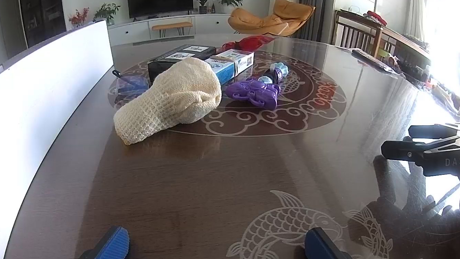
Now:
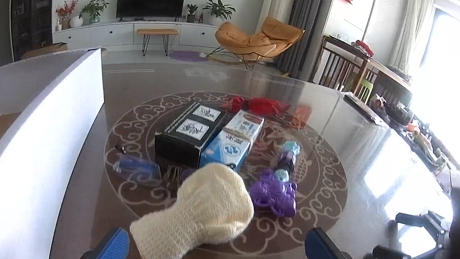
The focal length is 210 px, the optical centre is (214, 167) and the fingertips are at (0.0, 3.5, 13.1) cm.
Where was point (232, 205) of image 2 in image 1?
[196, 78]
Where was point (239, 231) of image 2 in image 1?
[207, 104]
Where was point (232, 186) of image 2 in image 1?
[197, 66]
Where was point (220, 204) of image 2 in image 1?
[184, 77]
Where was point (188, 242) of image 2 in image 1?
[157, 112]
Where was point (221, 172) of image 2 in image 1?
[189, 60]
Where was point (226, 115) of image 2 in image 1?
[216, 51]
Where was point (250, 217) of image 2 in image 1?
[217, 90]
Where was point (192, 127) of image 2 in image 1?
[179, 55]
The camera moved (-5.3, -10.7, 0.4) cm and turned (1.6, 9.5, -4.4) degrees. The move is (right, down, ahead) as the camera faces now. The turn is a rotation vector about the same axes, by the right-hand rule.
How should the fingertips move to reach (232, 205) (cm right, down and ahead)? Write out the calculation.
Match in image 1: (196, 78)
Lens distortion: small
Without the rotation = (196, 78) rotated by (-1.6, -9.5, 4.4) degrees = (167, 80)
Parallax in y = 80 - 205 = -125 px
Pixels from centre = 80 - 167 = -87 px
Depth = (focal length * move down - pixels from centre * move ahead) / parallax = (210 * (-10.7) - (-87) * 0.4) / (-125) = (-2247 - (-34.8)) / (-125) = -2212.2 / (-125) = 17.7 cm
Right of the camera = (x - centre x) * depth / focal length = (232 - 214) * 17.7 / 210 = 1.5 cm
Down from the camera = (y - centre y) * depth / focal length = (205 - 167) * 17.7 / 210 = 3.2 cm
From the fingertips = (right, down, depth) - fingertips = (1.5, 3.2, 17.7) - (0.0, 3.5, 13.1) = (1.5, -0.3, 4.6) cm
Between the fingers? no
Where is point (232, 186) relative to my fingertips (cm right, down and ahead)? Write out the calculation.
Match in image 1: (197, 66)
Lens distortion: too large to triangulate
Estimated depth: about 17.8 cm
Right of the camera = (x - centre x) * depth / focal length = (232 - 214) * 17.8 / 210 = 1.5 cm
Down from the camera = (y - centre y) * depth / focal length = (186 - 167) * 17.8 / 210 = 1.6 cm
From the fingertips = (right, down, depth) - fingertips = (1.5, 1.6, 17.8) - (0.0, 3.5, 13.1) = (1.5, -1.9, 4.7) cm
Between the fingers? no
